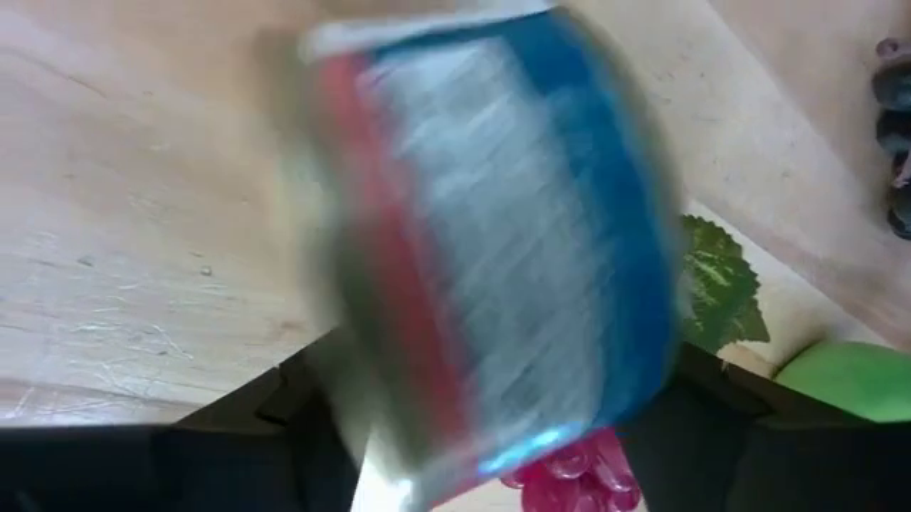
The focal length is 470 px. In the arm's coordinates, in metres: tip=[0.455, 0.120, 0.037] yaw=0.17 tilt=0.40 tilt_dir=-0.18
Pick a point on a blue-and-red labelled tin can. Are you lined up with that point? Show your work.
Blue-and-red labelled tin can: at (504, 256)
Where the gripper would land: (437, 251)
Error right in the picture: about -0.012 m (as if seen from straight overhead; perspective puts the point's pixel right of the landing spot)
Error up in the picture: about 0.034 m
Picture right, in the arm's axes = (cos(yaw), sin(yaw)) = (cos(0.17), sin(0.17)) = (0.986, 0.169)
Picture up, in the arm's axes = (-sin(yaw), cos(yaw)) = (-0.169, 0.986)
Move = error right * picture right + error up * picture up = -0.012 * (0.986, 0.169) + 0.034 * (-0.169, 0.986) = (-0.018, 0.031) m
Goal = tip + move = (0.455, 0.120) + (-0.018, 0.031) = (0.437, 0.151) m
Length of the move = sqrt((-0.018)^2 + 0.031^2) = 0.036 m
Lined up (within 0.02 m)? 0.036 >= 0.02, so no
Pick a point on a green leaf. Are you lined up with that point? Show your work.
Green leaf: at (726, 320)
Where the gripper would land: (437, 251)
Error right in the picture: about 0.075 m
Error up in the picture: about -0.015 m
Picture right, in the arm's axes = (cos(yaw), sin(yaw)) = (cos(0.17), sin(0.17)) = (0.986, 0.169)
Picture up, in the arm's axes = (-sin(yaw), cos(yaw)) = (-0.169, 0.986)
Move = error right * picture right + error up * picture up = 0.075 * (0.986, 0.169) + (-0.015) * (-0.169, 0.986) = (0.076, -0.002) m
Goal = tip + move = (0.455, 0.120) + (0.076, -0.002) = (0.531, 0.118) m
Length of the move = sqrt(0.076^2 + (-0.002)^2) = 0.076 m
Lined up (within 0.02 m)? 0.076 >= 0.02, so no
